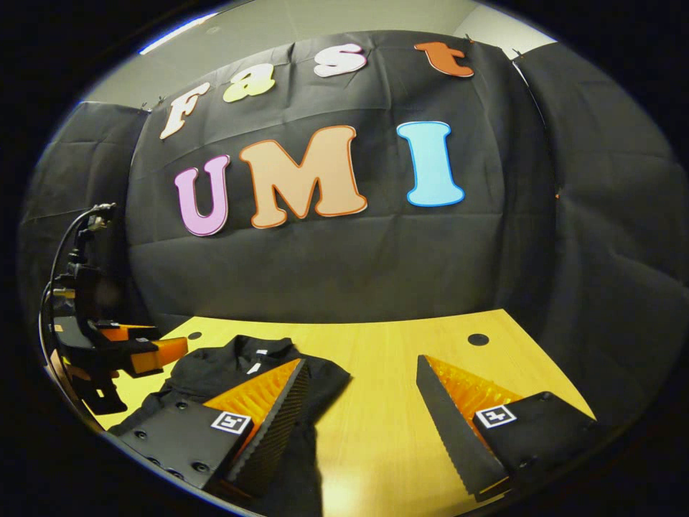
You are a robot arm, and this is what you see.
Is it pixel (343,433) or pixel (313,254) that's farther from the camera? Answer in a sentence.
Of pixel (343,433) and pixel (313,254), the more distant from the viewpoint is pixel (313,254).
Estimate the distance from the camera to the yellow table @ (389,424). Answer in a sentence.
The camera is separated from the yellow table @ (389,424) by 27.4 cm.
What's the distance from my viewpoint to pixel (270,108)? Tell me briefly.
The depth of pixel (270,108) is 60.7 cm.
